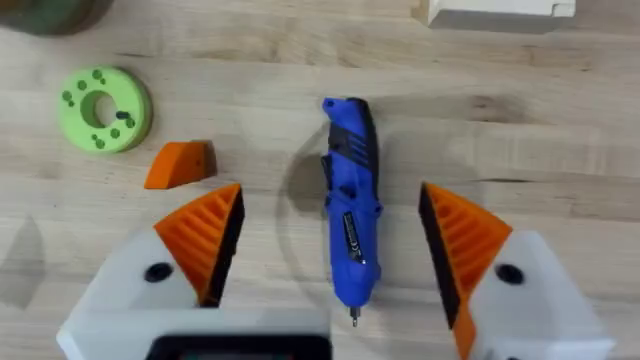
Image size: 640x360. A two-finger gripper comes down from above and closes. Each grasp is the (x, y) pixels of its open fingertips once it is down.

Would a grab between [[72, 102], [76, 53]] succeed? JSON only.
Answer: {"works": false, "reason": "finger_hits_object"}

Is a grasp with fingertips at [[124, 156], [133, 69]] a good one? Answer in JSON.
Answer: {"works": true}

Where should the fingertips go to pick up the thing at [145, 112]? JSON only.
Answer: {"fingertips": [[110, 107], [113, 58]]}

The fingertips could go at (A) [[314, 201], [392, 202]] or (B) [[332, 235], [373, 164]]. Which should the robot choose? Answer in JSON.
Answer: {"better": "A", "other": "too_narrow"}

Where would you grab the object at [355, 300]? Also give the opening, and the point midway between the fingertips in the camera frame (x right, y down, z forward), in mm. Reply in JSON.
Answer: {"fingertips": [[314, 202], [391, 197]], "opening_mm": 76, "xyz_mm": [28, 26, 367]}

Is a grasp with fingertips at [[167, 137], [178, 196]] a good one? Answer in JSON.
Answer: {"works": true}

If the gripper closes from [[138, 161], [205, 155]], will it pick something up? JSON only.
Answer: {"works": true}

